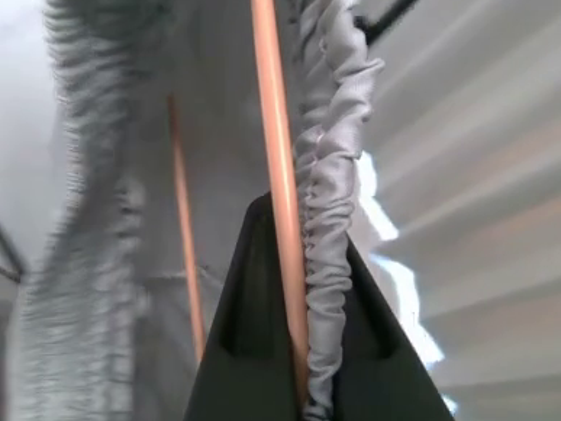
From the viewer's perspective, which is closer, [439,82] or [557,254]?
[557,254]

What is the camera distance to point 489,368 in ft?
4.042

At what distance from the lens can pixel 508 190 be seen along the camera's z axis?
1.172 metres

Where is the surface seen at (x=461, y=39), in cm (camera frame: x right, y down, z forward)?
(46.0, -43.5, 124.3)

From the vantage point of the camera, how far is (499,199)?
1.193 m

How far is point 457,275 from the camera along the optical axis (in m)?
1.323

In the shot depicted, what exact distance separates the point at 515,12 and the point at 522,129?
27.3cm

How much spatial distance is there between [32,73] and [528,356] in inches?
55.35

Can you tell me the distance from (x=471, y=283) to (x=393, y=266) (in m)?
0.260

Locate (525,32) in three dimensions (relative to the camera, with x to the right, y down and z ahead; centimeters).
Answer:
(56.3, -41.0, 113.0)

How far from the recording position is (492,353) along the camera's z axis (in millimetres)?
1235

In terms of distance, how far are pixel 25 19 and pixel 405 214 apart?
1194mm

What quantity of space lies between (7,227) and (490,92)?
1.191 m

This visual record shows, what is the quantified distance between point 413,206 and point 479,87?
37.1 centimetres

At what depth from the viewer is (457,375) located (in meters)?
1.308

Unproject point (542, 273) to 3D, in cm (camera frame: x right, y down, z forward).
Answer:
(60.4, 14.6, 111.8)

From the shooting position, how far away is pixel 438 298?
137.4 cm

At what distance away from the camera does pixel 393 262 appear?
1.482 m

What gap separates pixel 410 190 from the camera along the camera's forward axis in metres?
1.433

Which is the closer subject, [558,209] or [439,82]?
[558,209]
